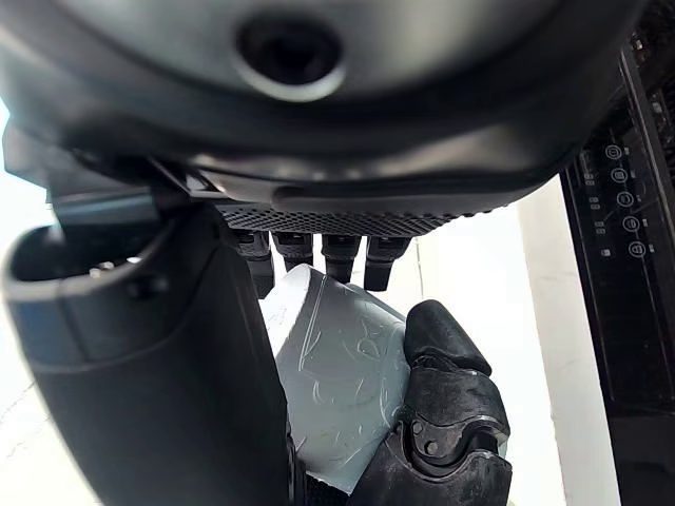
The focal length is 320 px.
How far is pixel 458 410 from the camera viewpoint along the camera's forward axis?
0.338 feet

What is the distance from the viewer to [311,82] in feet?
0.142

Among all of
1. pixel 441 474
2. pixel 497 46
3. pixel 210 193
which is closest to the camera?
pixel 497 46

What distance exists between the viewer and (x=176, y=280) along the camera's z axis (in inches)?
1.93

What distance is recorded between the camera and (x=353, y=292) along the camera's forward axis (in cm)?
12.6

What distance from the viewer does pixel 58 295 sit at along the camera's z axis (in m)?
0.042

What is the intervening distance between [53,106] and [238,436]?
0.209 feet

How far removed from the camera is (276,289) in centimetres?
12.9

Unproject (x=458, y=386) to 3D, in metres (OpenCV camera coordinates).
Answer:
(0.042, 0.041, 0.108)

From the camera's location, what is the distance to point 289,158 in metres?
0.051

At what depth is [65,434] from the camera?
0.050 m

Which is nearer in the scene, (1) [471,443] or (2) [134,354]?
(2) [134,354]

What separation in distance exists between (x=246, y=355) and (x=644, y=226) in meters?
0.346

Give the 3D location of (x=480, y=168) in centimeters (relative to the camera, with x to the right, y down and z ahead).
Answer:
(2.5, -1.7, 5.6)

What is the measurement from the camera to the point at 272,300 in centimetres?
13.1

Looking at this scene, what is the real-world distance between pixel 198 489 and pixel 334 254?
94 mm

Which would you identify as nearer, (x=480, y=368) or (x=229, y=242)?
(x=229, y=242)

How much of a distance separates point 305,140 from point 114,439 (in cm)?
5.5

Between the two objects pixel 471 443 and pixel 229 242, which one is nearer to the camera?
pixel 229 242

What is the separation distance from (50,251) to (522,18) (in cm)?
7.3

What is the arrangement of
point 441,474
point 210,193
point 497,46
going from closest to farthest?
point 497,46 < point 210,193 < point 441,474

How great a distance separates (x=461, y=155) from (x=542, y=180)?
0.020m

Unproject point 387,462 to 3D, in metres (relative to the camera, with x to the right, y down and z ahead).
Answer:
(0.016, 0.062, 0.100)
